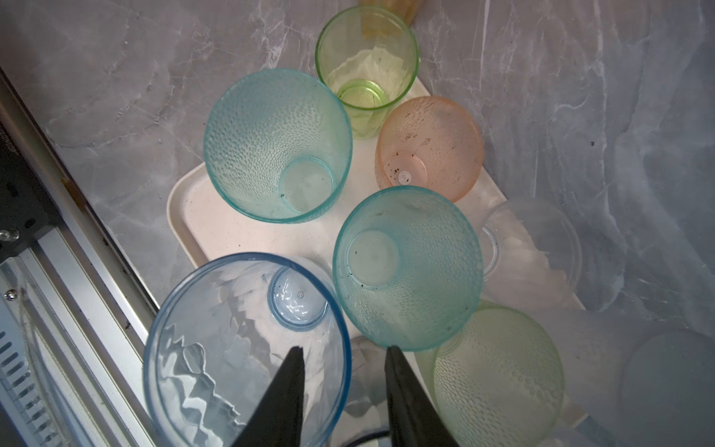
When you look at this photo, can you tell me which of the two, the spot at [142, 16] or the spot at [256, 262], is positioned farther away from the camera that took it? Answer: the spot at [142, 16]
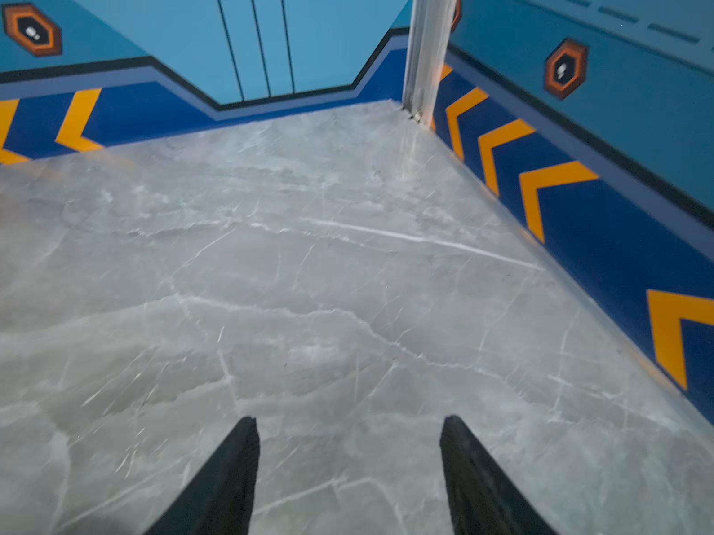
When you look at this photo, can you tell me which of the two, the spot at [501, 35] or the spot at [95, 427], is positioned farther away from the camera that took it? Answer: the spot at [501, 35]
